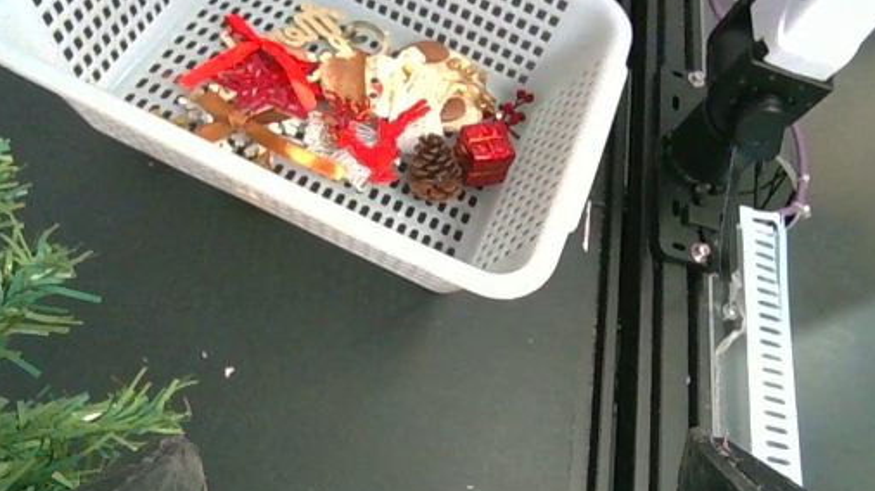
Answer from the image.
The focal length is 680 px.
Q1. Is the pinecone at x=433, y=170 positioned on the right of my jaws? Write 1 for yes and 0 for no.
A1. 0

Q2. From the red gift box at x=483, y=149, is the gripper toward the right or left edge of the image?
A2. left

